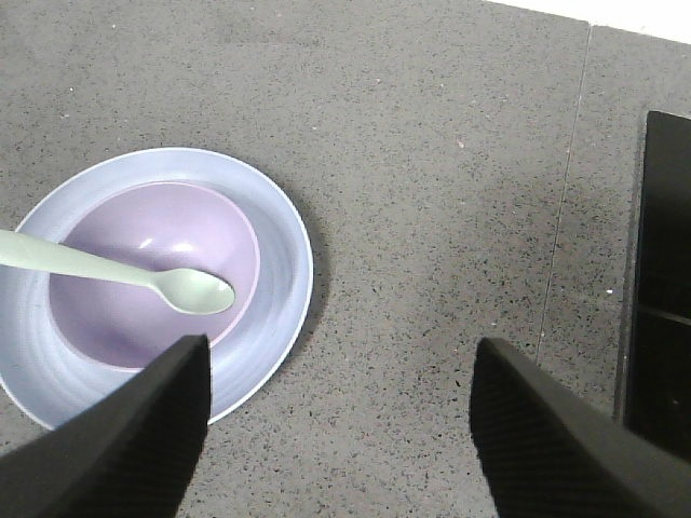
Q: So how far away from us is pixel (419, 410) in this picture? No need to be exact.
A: Approximately 14 inches
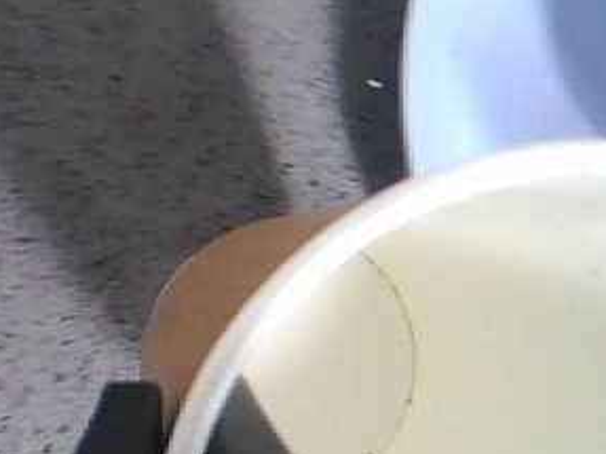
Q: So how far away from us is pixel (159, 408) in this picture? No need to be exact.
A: Approximately 4 inches
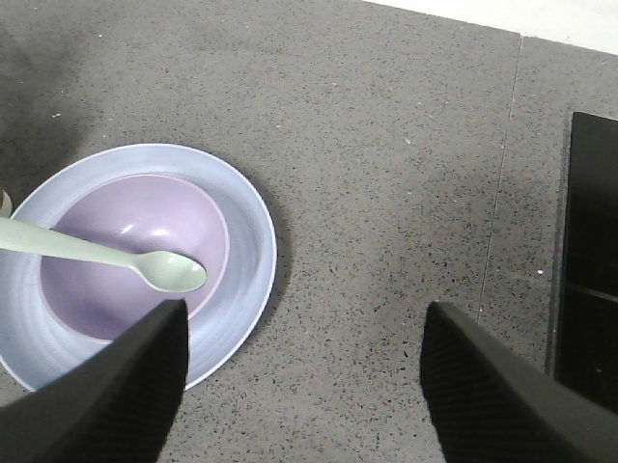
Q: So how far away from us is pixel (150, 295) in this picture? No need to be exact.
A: Approximately 15 inches
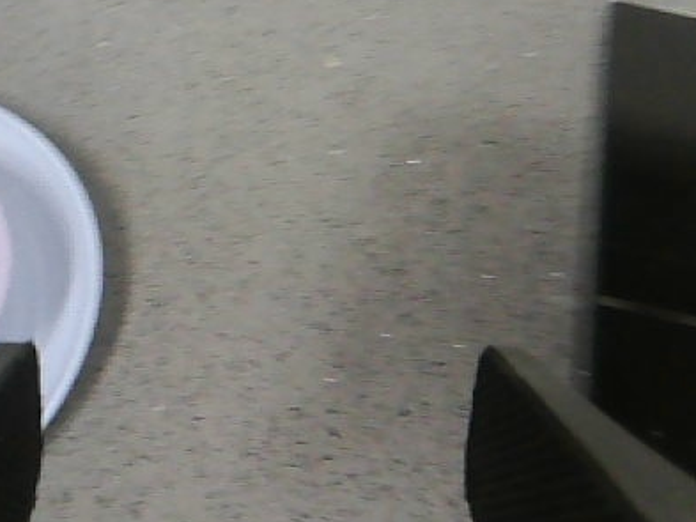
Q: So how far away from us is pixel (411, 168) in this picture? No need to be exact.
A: Approximately 18 inches
